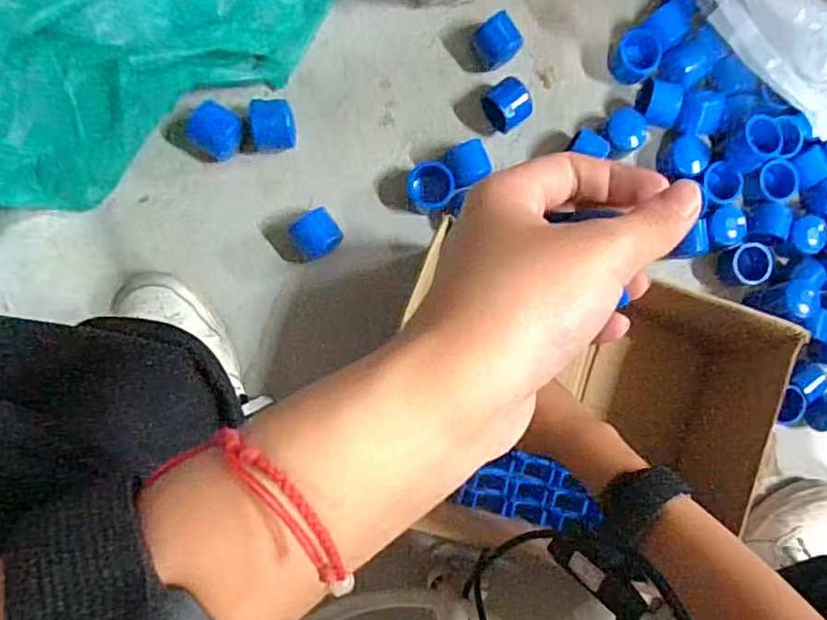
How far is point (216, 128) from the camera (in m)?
0.462
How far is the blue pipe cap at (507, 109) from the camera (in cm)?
51.7
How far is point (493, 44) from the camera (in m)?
0.494
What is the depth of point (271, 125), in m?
0.469
